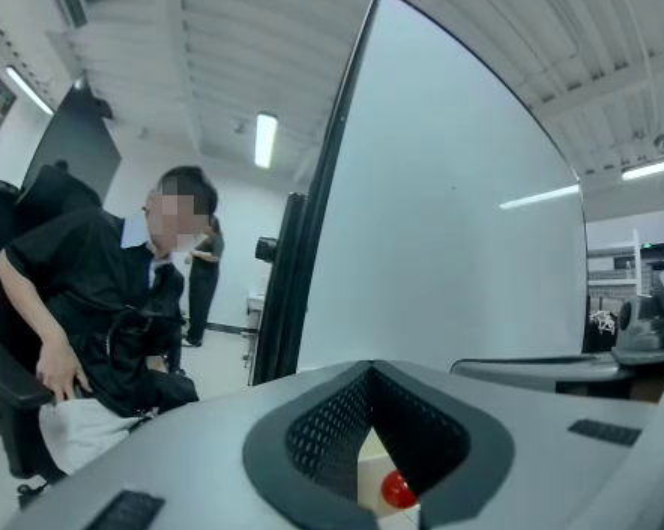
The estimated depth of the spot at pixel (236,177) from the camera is 342.4 cm.
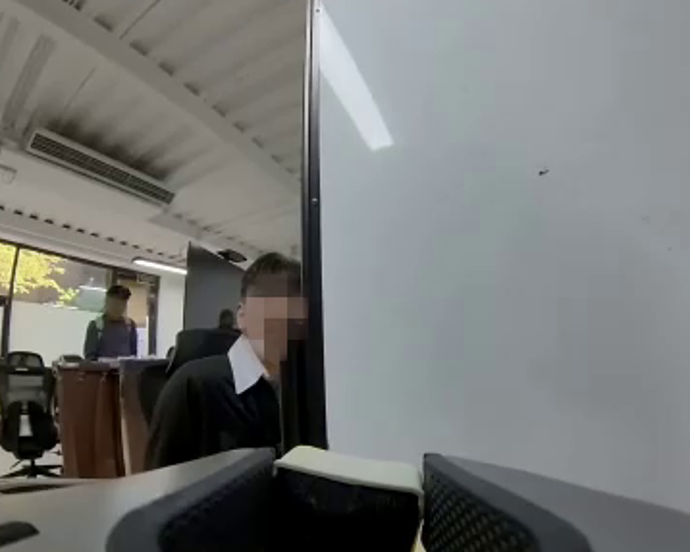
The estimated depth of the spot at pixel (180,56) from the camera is 152.1 cm.
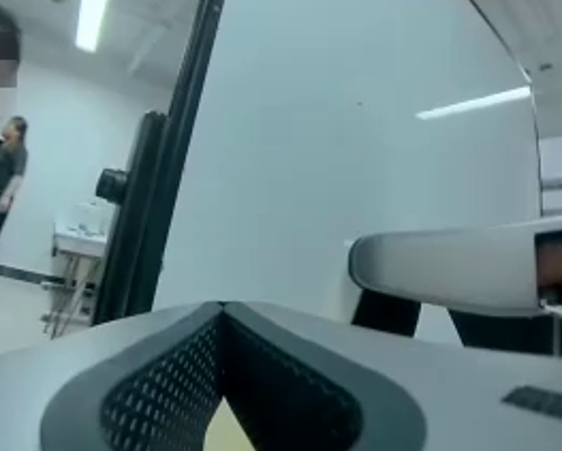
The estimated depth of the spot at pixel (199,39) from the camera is 23.7 cm.
